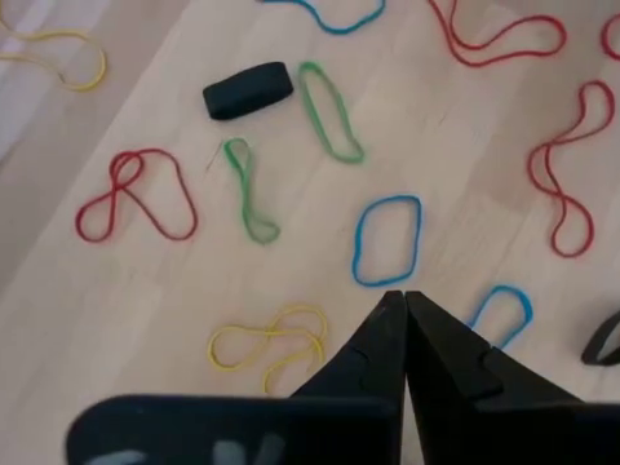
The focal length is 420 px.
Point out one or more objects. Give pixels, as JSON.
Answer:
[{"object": "yellow band", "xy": [264, 341]}]

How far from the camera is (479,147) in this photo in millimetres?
281

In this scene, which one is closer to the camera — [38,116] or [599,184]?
[599,184]

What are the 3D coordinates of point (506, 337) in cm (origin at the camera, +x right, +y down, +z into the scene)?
(13.2, 7.1, 26.7)

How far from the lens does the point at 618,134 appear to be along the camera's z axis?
0.28m

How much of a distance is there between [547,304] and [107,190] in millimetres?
307

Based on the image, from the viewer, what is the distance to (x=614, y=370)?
0.26 metres

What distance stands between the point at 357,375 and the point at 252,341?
8.92 inches

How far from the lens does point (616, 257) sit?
266mm

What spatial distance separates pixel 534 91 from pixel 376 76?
0.369 ft

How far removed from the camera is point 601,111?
0.28 metres

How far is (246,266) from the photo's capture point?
0.28 m

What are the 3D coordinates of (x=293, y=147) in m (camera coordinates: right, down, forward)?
(-0.010, -0.058, 0.290)

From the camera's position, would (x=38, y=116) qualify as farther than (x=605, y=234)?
Yes

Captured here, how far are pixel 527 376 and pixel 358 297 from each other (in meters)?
0.22

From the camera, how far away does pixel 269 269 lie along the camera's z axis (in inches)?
11.15

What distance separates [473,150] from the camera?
281mm
